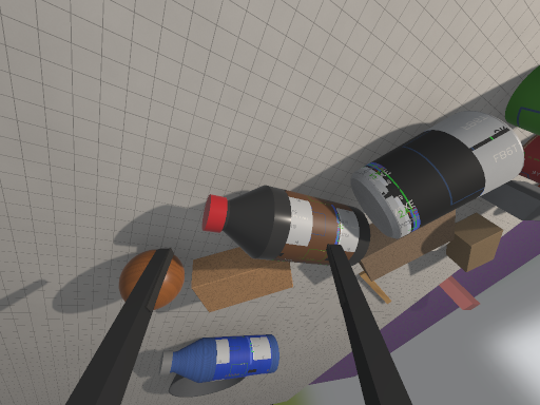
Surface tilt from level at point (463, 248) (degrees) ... 90
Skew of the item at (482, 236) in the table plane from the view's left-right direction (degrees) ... 60
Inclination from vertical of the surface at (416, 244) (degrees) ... 90
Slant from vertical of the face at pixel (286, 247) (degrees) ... 84
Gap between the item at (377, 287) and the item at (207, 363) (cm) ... 19.4
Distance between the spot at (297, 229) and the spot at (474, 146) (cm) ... 14.8
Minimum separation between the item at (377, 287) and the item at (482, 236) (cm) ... 13.0
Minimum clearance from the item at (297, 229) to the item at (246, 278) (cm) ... 0.8
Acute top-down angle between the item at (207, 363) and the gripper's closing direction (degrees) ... 26
